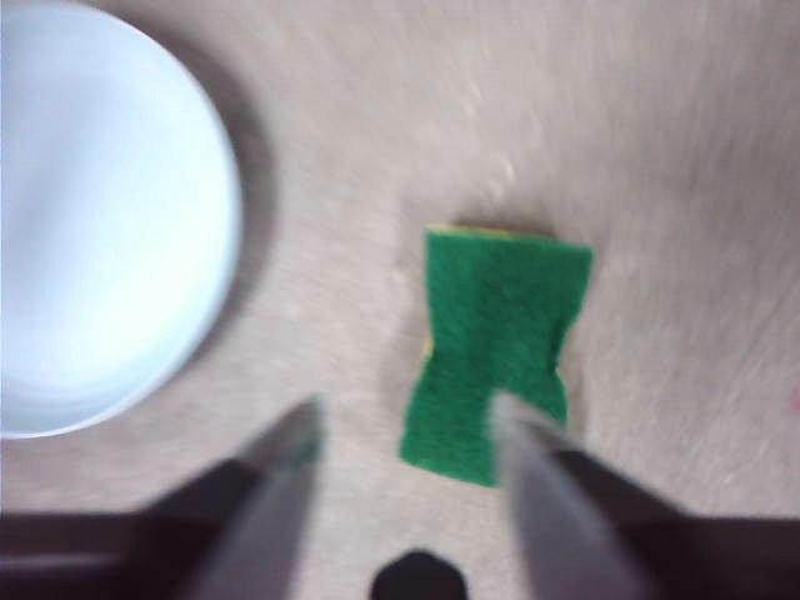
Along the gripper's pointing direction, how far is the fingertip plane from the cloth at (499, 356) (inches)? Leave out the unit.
3.4
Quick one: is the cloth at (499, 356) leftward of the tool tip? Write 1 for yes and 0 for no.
0
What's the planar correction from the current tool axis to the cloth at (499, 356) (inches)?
right by 1.4 / down by 1.2
